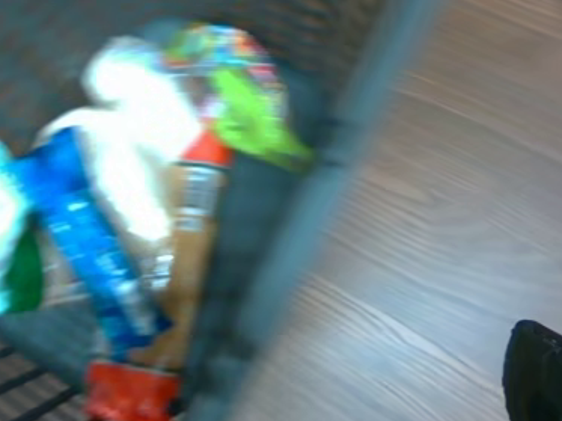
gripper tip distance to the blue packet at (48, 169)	320 millimeters
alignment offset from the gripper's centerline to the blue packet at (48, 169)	left: 149 millimeters / down: 91 millimeters
